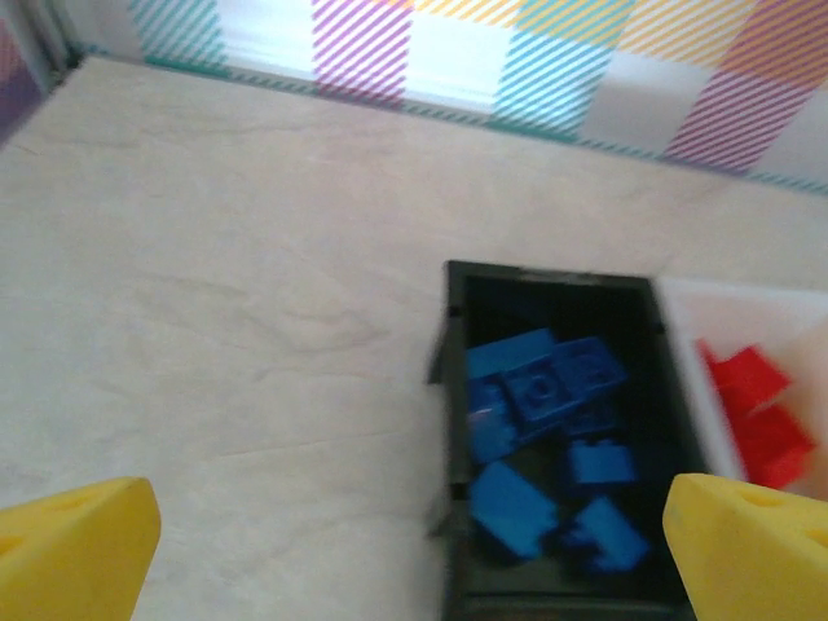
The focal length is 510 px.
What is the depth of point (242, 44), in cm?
47.2
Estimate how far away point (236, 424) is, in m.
0.293
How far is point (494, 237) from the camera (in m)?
0.397
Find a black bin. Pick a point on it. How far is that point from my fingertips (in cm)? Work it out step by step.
Where the fingertips would meet: pixel (410, 504), depth ≈ 9.3 cm
Black bin: pixel (550, 277), depth ≈ 27.6 cm
Forward = object depth − fingertip depth = 27.6 − 9.3 = 18.3 cm
Right of the fingertips ≈ 7.7 cm
Down from the fingertips ≈ -5.4 cm
Total distance = √(forward² + right² + down²) = √(18.3² + 7.7² + (-5.4)²) = 20.6 cm
